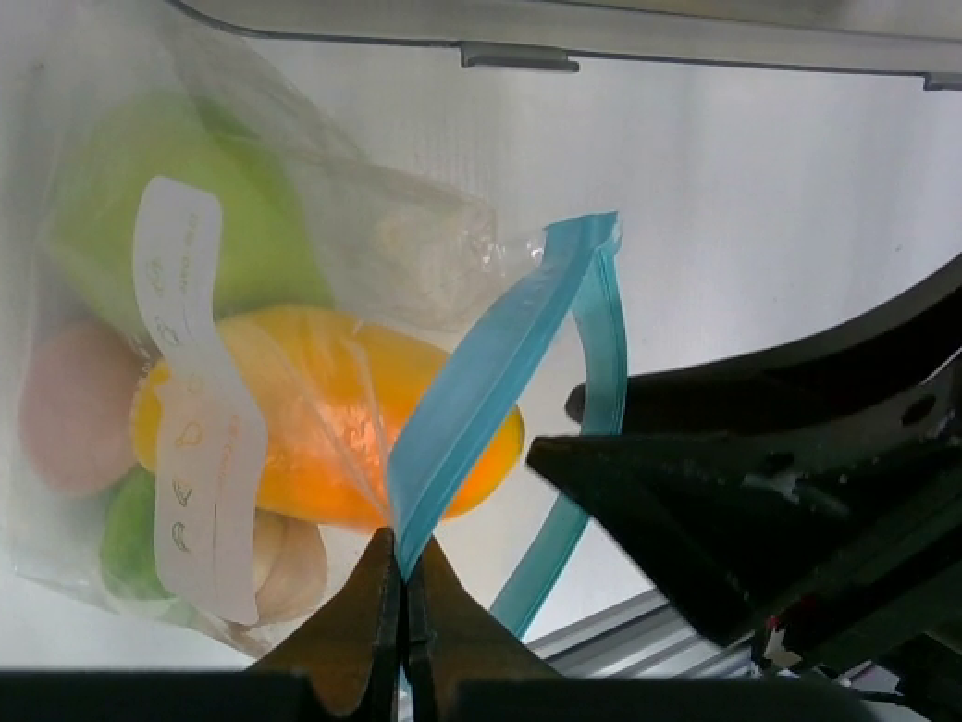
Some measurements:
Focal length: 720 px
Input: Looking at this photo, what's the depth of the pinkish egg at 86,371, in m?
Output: Estimated at 0.250 m.
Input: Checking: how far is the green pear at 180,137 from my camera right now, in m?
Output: Estimated at 0.238 m.
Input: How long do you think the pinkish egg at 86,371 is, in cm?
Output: Estimated 6.2 cm.
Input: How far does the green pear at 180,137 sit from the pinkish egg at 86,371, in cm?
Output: approx 8.5 cm
